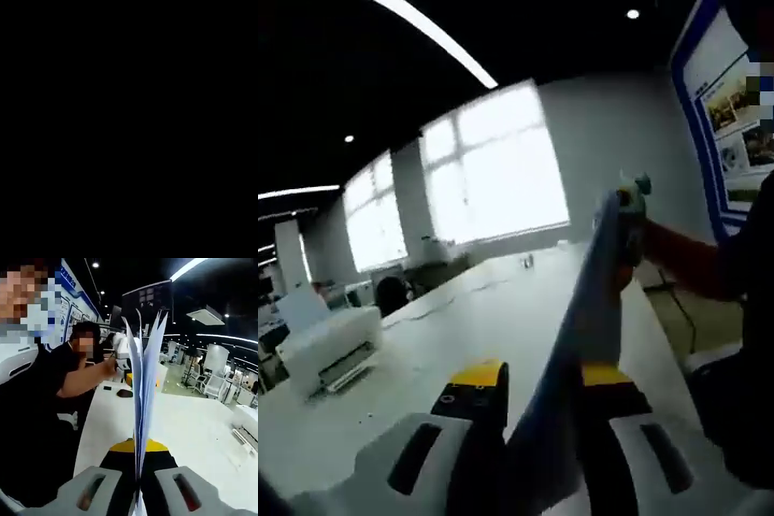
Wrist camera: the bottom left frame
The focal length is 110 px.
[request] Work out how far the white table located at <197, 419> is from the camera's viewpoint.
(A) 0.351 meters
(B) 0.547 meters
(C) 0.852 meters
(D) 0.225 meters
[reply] (B) 0.547 meters
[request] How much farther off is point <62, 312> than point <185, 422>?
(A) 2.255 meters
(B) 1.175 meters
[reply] (B) 1.175 meters
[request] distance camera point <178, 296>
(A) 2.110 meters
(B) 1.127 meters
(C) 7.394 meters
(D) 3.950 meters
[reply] (A) 2.110 meters
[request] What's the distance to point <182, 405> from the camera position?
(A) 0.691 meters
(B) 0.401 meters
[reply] (A) 0.691 meters
